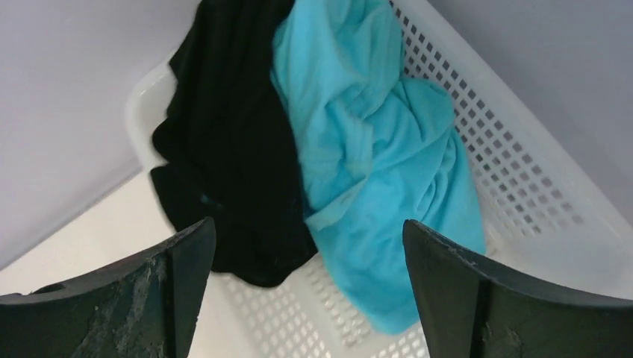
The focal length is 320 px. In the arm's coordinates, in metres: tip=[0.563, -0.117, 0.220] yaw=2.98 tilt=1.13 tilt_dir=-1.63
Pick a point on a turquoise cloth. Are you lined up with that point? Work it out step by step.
Turquoise cloth: at (383, 159)
Where the gripper would land, going straight down: (344, 244)
Gap right in the image ≈ 0.037 m
Gap up in the image ≈ 0.069 m
Image right, in the arm's axes = (cos(yaw), sin(yaw)) = (cos(2.98), sin(2.98)) = (-0.987, 0.161)
Image up, in the arm's axes = (-sin(yaw), cos(yaw)) = (-0.161, -0.987)
Move = gap right × image right + gap up × image up = 0.037 × (-0.987, 0.161) + 0.069 × (-0.161, -0.987) = (-0.048, -0.062) m
Goal = tip + move = (0.563, -0.117) + (-0.048, -0.062) = (0.515, -0.179) m
Length of the move = √((-0.048)² + (-0.062)²) = 0.078 m
Lined up (within 0.02 m)? 0.078 ≥ 0.02, so no
